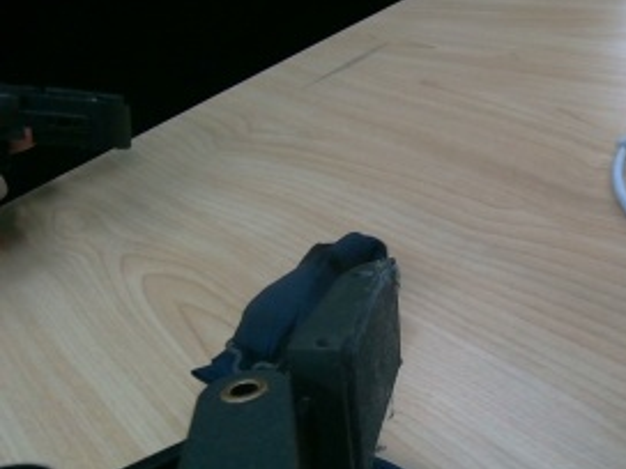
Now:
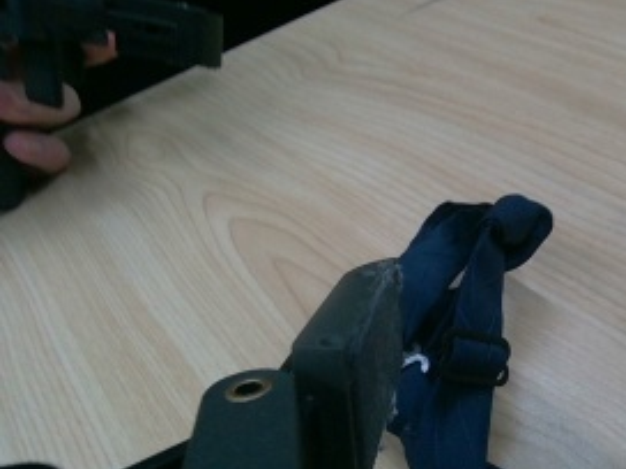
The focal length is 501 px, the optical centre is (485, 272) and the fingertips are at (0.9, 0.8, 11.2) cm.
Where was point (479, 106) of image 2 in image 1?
[363, 161]
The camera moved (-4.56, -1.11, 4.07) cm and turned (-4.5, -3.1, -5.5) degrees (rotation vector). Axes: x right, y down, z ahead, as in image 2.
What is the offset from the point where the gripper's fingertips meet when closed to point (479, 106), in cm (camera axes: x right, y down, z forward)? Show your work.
Same point in image 1: (363, 161)
Lens distortion: small
Without the rotation = (363, 161) rotated by (4.5, 3.1, 5.5) degrees = (402, 110)
Parallax in x = 402 - 479 = -77 px
Pixels from centre = 402 - 485 = -83 px
Depth = (focal length * move right - pixels from centre * move ahead) / parallax = (501 * (-4.56) - (-83) * 4.07) / (-77) = (-2284.56 - (-337.81)) / (-77) = -1946.75 / (-77) = 25.3 cm
Right of the camera = (x - centre x) * depth / focal length = (479 - 485) * 25.3 / 501 = -0.3 cm
Down from the camera = (y - centre y) * depth / focal length = (106 - 272) * 25.3 / 501 = -8.4 cm
Offset = (right, down, depth) - fingertips = (-0.3, -8.4, 25.3) - (0.9, 0.8, 11.2) = (-1.2, -9.2, 14.1) cm
Is that point where the fingertips would close? no
